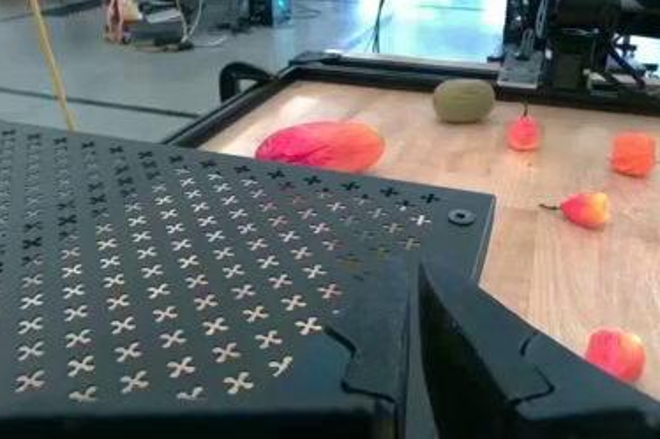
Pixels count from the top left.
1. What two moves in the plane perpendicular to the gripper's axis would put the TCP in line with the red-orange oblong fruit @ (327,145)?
Left by 3.5 centimetres / down by 8.8 centimetres
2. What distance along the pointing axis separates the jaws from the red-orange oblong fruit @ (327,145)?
38.5 centimetres
